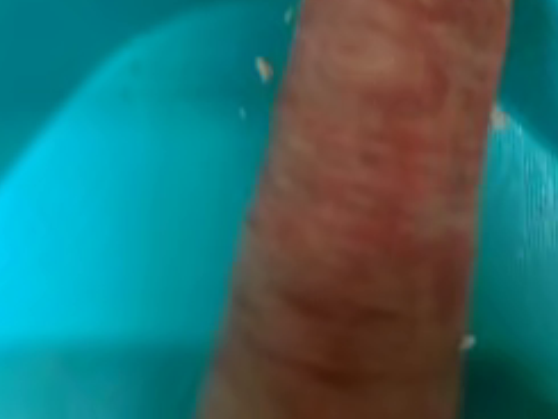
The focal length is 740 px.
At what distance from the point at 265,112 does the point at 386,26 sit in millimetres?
27

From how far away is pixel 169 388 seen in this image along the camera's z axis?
10.4cm

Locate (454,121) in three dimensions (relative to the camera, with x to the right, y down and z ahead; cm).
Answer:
(1.9, -0.9, 7.8)

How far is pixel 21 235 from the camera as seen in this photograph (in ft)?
0.346

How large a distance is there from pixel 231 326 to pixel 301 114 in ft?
0.085

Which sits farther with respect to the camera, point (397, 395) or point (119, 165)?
point (119, 165)

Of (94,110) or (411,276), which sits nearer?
(411,276)

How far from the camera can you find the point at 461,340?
0.289 ft

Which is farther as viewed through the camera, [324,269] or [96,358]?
[96,358]

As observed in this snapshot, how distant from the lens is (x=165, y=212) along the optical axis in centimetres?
10.2

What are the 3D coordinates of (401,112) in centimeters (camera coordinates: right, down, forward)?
(1.3, -1.0, 7.7)

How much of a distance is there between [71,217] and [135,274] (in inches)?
0.44

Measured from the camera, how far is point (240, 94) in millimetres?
100

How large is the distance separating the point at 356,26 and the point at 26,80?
4.4cm

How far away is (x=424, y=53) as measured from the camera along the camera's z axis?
7.6 cm

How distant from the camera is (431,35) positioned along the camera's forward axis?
0.248ft

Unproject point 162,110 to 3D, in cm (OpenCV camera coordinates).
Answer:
(-1.5, -1.3, 10.1)

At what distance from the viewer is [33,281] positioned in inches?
4.15

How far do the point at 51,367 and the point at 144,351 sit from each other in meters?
0.013

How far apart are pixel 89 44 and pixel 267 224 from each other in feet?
0.112

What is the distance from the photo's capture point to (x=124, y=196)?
0.103m
